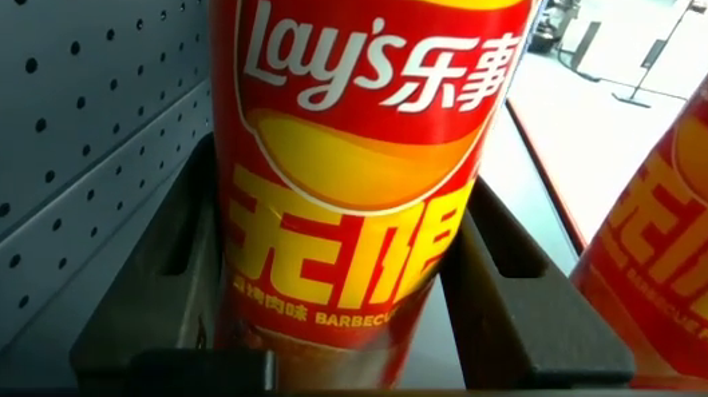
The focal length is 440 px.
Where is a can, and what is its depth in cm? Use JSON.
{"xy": [370, 7], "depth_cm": 5.8}
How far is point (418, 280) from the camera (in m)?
0.087
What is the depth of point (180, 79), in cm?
31.9
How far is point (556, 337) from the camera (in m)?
0.068
